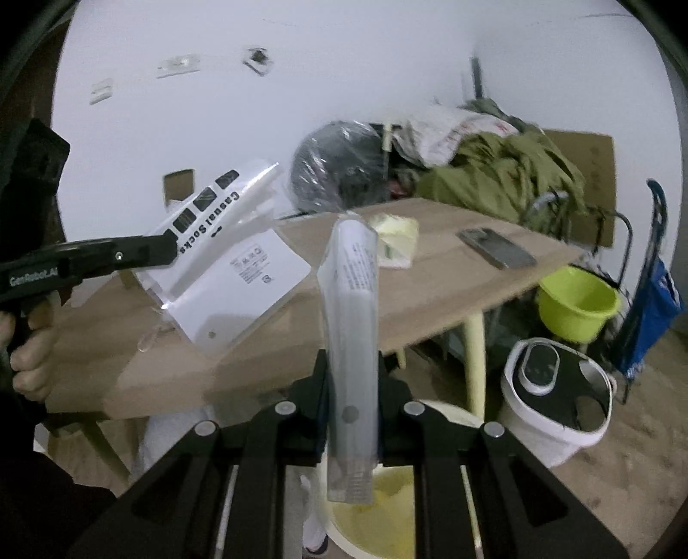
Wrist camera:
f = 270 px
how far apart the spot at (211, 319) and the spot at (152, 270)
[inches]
2.2 in.
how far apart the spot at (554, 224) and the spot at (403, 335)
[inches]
30.5 in.
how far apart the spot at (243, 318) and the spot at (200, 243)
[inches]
2.4 in.
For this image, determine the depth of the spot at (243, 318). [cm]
17.9 cm.
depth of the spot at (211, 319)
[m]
0.168 m.
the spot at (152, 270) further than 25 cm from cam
Nope.
